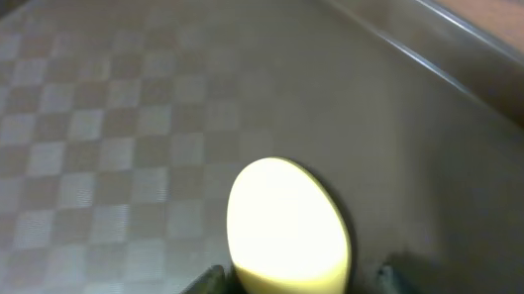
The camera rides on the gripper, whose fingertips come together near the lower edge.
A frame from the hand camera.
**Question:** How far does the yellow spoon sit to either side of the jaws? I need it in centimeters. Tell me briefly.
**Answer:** Roughly 0.2 cm left.

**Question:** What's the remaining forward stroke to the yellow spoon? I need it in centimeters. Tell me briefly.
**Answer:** Close to 1.0 cm.

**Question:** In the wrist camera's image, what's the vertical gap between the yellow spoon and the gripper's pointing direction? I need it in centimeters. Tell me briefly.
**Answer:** About 1.3 cm up.

